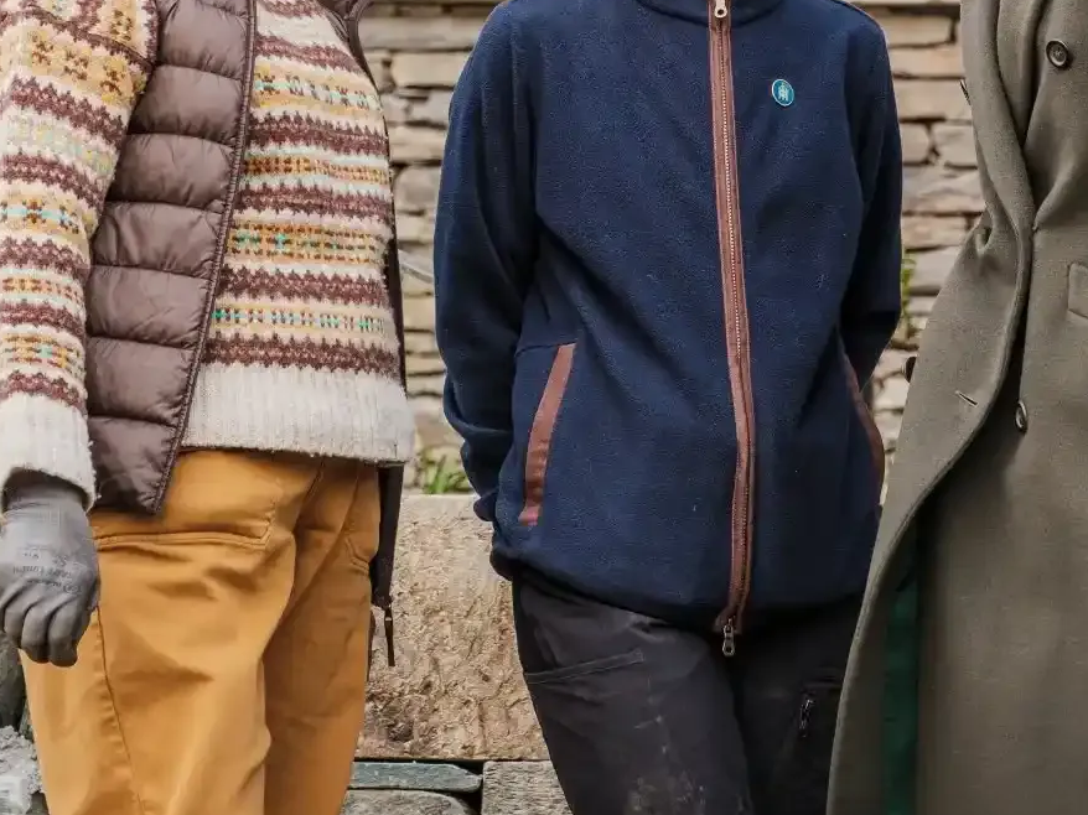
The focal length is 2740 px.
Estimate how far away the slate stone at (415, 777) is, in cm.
396.1
